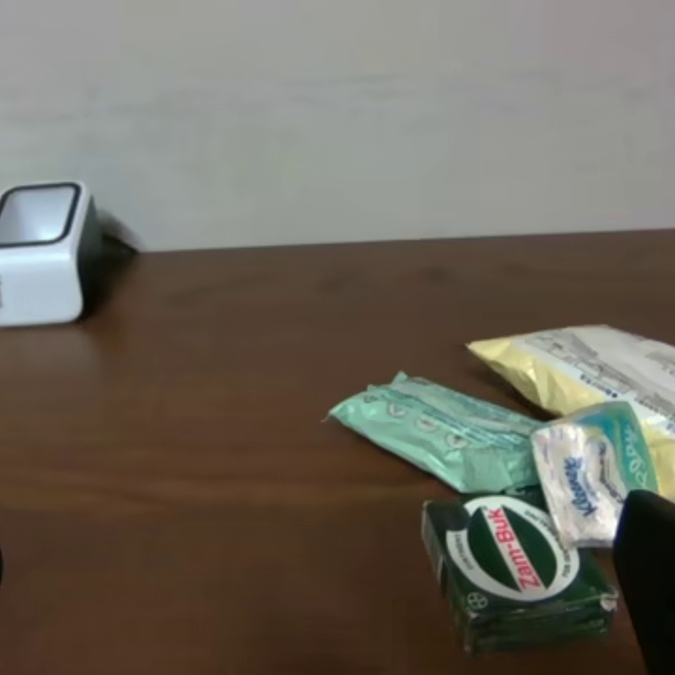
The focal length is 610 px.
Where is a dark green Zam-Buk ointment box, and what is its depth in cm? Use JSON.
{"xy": [531, 597], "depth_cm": 24.3}
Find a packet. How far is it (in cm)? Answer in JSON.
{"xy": [456, 434], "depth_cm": 31.6}
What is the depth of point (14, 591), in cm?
28.8
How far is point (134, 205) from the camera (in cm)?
60.3
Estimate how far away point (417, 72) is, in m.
0.530
